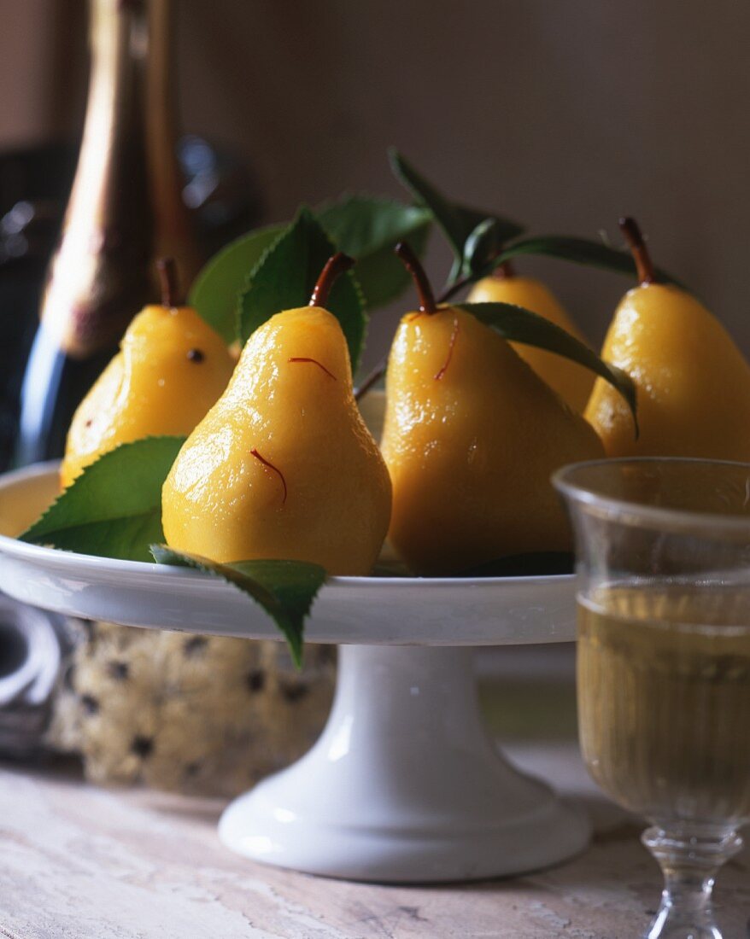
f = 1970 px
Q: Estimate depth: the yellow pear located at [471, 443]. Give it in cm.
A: 59.8 cm.
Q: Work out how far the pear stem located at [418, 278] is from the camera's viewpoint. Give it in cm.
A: 61.1 cm.
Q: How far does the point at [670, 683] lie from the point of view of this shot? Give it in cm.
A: 51.3 cm.
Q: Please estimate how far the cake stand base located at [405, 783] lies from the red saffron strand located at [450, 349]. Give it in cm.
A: 16.9 cm.
